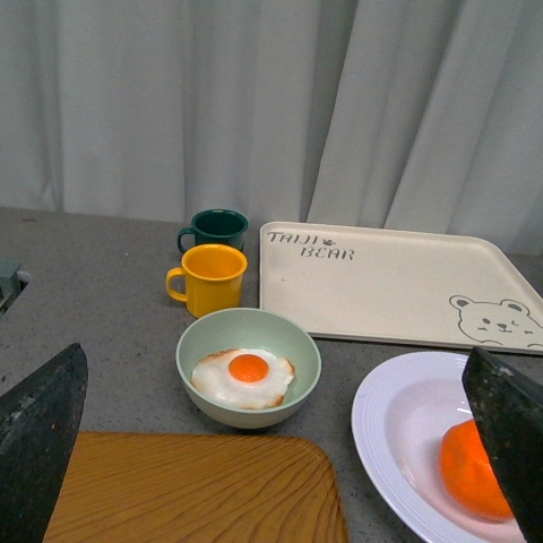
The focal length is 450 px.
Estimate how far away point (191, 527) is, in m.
0.327
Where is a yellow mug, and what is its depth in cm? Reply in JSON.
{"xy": [212, 268], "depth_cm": 56.0}
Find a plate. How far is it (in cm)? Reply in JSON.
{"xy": [410, 398], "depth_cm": 43.7}
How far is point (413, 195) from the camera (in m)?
0.697
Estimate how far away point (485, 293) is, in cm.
62.8
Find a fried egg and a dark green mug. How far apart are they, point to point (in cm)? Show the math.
Fried egg: pixel (239, 378), depth ≈ 43.5 cm
Dark green mug: pixel (224, 226), depth ≈ 63.9 cm
Gap in the image plane ≈ 17.0 cm
Depth gap = 63.9 - 43.5 = 20.4 cm
Straight-line distance = √(gap in the image plane² + depth gap²) = √(17.0² + 20.4²) = 26.6 cm
